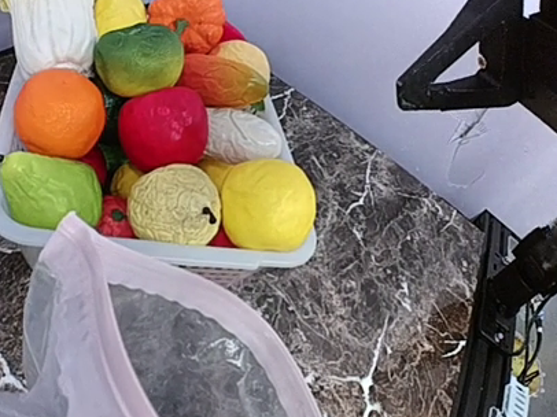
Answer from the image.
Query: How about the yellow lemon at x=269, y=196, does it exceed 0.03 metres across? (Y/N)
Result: Y
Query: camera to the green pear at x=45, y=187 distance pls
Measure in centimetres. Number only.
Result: 30.4
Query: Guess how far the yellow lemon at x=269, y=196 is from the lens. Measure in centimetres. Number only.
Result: 34.3
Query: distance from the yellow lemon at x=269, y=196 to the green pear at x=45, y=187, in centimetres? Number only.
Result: 16.0
